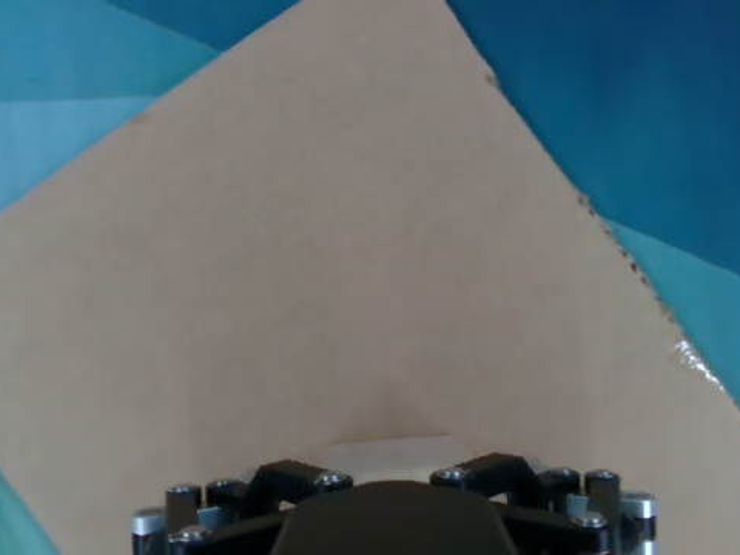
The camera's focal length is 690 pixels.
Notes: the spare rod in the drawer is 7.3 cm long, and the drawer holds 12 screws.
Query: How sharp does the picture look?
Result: It's rather soft and slightly blurry, with little fine detail showing.
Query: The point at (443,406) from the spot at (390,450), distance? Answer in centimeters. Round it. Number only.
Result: 3
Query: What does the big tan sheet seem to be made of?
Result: Corrugated cardboard
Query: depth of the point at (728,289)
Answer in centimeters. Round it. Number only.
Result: 32
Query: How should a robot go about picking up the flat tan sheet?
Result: Grip it gently by an edge, so that it doesn't bend or get crushed.
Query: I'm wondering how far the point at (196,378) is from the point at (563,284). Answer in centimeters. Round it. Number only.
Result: 17
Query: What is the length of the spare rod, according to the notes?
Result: The notes say that the spare rod is 7.3 cm long.
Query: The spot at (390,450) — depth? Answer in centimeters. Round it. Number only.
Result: 31
